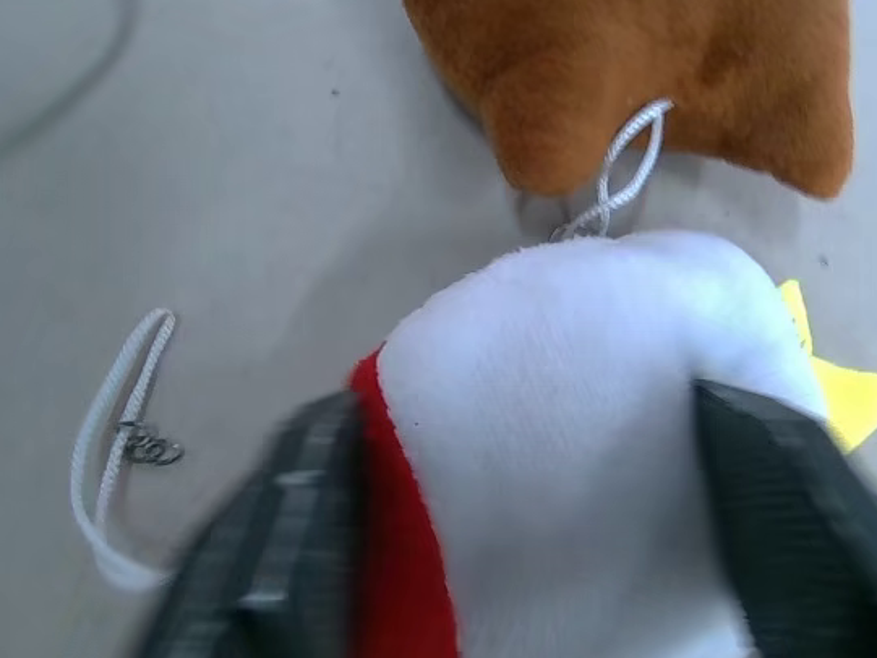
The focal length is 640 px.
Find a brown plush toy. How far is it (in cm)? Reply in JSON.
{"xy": [555, 44], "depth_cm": 11.8}
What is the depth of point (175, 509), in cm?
9.9
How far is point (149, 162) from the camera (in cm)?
12.5
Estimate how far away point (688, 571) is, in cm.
9.0
